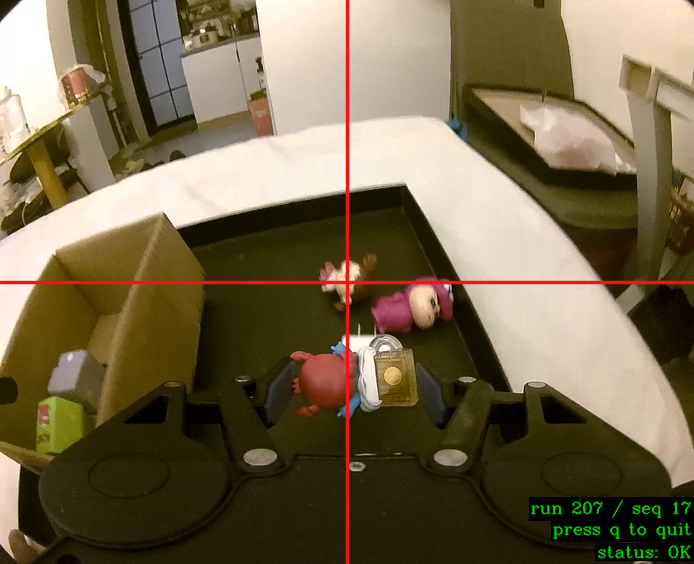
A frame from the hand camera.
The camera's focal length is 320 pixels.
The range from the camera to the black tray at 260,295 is 279 millimetres.
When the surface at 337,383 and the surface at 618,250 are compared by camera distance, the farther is the surface at 618,250.
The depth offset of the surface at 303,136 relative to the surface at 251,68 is -1381 millimetres.
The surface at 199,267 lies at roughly 248 millimetres from the camera.
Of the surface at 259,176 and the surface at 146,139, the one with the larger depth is the surface at 146,139.
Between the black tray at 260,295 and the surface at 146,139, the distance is 3146 millimetres.
